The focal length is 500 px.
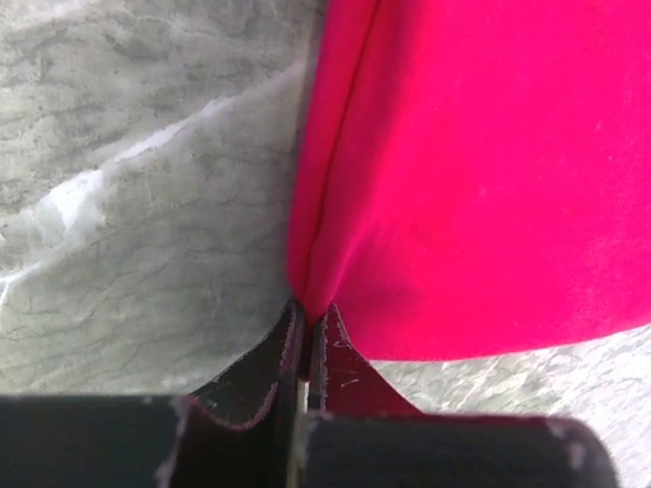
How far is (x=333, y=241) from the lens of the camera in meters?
0.134

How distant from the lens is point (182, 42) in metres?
0.104

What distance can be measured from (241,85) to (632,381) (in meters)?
0.298

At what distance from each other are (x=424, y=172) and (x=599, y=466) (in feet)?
0.368

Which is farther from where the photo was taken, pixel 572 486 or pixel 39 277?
pixel 39 277

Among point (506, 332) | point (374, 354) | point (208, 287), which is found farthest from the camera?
point (506, 332)

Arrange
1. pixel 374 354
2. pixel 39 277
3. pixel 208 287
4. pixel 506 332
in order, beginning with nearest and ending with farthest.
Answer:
pixel 39 277, pixel 208 287, pixel 374 354, pixel 506 332

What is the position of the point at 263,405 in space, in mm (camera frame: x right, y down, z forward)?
(-9, 24, 74)

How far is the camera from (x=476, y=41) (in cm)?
12.4

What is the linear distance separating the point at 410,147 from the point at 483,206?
0.037 m

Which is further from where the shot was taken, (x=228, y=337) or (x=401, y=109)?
(x=228, y=337)

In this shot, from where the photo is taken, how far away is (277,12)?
109 millimetres

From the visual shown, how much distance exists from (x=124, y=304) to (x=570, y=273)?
0.516ft

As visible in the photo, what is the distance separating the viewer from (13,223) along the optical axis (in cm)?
10.7

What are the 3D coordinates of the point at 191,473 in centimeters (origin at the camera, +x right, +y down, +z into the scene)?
(-1.0, 1.8, 3.8)

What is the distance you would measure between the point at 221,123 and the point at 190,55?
0.053ft

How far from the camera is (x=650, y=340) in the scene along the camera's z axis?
0.276 meters

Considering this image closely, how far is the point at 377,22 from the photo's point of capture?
0.115 metres

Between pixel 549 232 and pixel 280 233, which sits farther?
pixel 549 232

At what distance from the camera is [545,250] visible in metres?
0.176

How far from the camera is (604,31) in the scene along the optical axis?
0.456 feet

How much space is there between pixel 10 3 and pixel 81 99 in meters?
0.019

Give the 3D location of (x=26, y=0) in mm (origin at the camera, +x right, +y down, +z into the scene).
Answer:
(-53, -43, 90)
